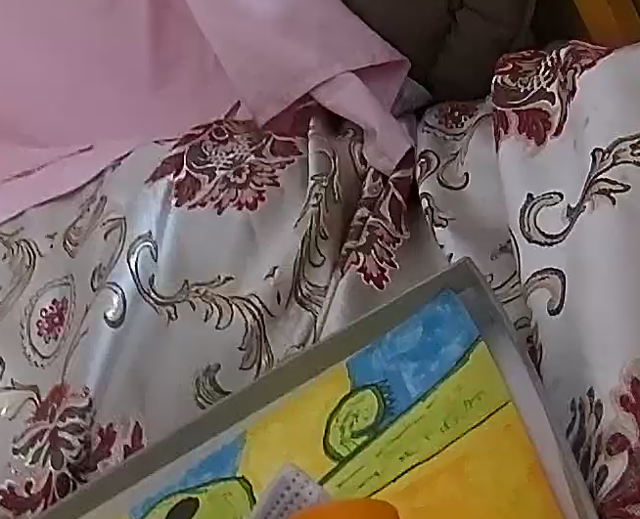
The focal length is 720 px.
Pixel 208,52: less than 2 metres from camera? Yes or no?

yes

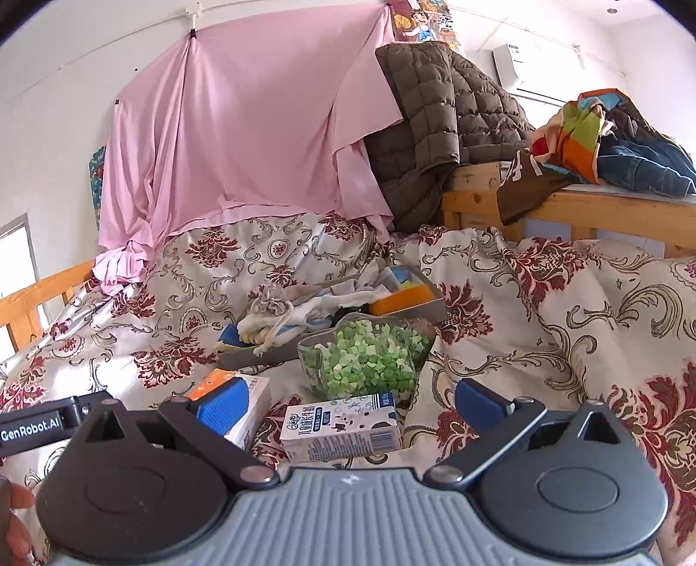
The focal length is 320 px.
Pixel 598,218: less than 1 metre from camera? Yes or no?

yes

